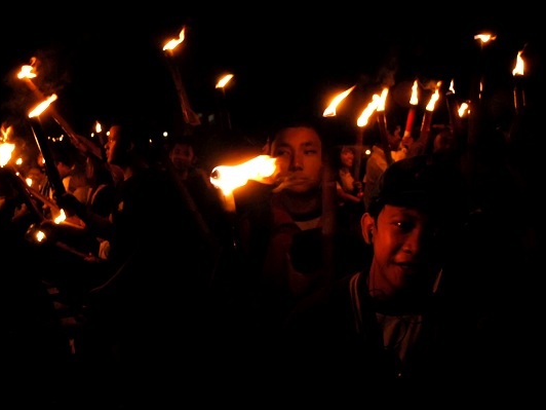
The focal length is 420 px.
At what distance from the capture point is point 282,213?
411 centimetres

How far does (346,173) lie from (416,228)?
418 cm

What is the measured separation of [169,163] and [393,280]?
176 cm

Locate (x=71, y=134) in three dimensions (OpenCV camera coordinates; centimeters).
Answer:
(-253, -89, 524)

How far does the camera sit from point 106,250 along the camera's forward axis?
464 cm

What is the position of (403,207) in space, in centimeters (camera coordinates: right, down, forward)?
(84, 1, 275)

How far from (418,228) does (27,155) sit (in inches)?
355

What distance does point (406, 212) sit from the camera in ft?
8.97

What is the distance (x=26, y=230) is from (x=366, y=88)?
519cm

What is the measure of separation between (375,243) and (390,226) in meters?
0.18

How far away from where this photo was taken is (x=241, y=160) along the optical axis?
6.66 ft

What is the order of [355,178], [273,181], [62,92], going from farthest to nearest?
[62,92] → [355,178] → [273,181]

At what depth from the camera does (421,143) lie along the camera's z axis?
4192 millimetres

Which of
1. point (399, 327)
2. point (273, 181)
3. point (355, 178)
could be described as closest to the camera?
point (399, 327)

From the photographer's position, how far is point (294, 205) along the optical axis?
4.21m

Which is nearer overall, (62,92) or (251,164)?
(251,164)

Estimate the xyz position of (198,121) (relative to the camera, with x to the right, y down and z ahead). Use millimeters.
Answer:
(-636, -710, 3601)

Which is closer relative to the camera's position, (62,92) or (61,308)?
(61,308)

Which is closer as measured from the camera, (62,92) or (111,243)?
(111,243)

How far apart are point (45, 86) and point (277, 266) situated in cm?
523

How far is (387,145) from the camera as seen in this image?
12.6 feet

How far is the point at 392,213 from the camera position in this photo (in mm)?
2786

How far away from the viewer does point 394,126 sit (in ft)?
30.6
